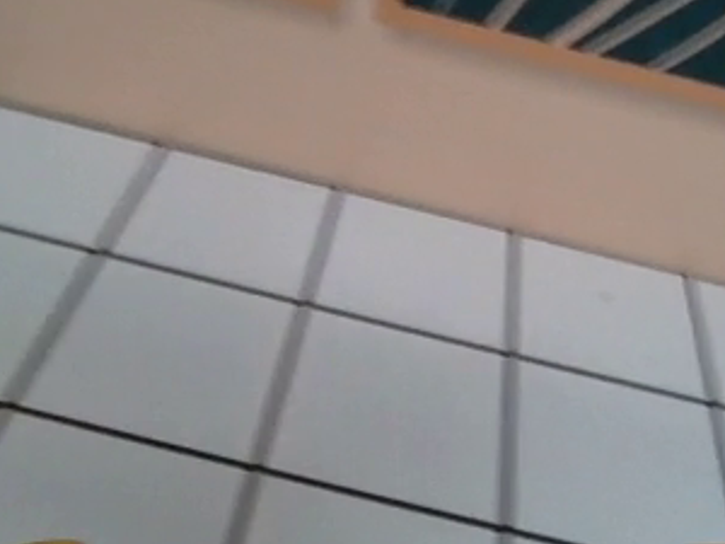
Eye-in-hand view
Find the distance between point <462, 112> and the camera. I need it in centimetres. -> ~49.1cm
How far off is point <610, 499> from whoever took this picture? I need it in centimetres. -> ~39.8cm
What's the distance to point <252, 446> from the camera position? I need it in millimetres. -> ~383mm
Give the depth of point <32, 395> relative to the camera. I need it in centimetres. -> ~38.1cm
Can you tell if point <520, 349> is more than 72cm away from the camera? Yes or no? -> No
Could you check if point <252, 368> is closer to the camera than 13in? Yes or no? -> No
